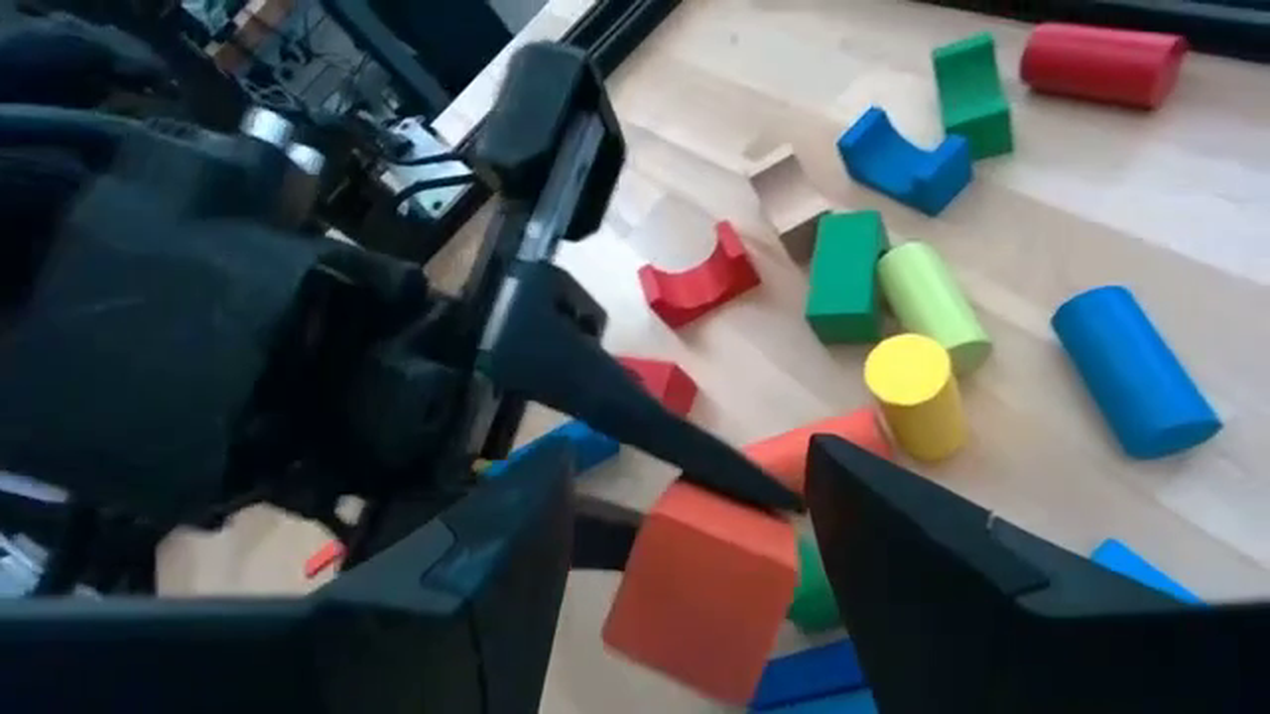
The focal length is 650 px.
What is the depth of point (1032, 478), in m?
0.257
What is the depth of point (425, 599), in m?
0.057
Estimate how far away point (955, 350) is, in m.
0.270
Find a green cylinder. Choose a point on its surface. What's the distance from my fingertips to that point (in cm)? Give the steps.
Where the fingertips would meet: at (694, 466), depth ≈ 10.9 cm
Green cylinder: at (933, 308), depth ≈ 28.1 cm
Forward = object depth - fingertip depth = 28.1 - 10.9 = 17.2 cm
Right of the fingertips ≈ 12.1 cm
Down from the fingertips ≈ -3.9 cm
Total distance = sqrt(forward^2 + right^2 + down^2) = sqrt(17.2^2 + 12.1^2 + (-3.9)^2) = 21.4 cm
